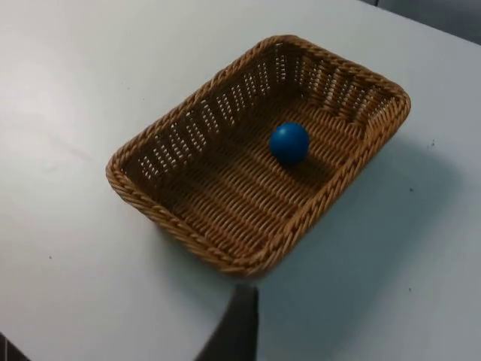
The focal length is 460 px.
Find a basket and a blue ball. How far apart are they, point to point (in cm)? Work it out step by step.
Basket: at (199, 172), depth: about 51.3 cm
Blue ball: at (289, 139), depth: about 48.9 cm
Offset in the image plane: about 10.4 cm
Depth offset = 51.3 - 48.9 = 2.4 cm
Straight-line distance = sqrt(offset in the image plane^2 + depth offset^2) = sqrt(10.4^2 + 2.4^2) = 10.7 cm
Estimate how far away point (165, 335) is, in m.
0.412
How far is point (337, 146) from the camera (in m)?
0.534
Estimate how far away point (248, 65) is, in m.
0.540
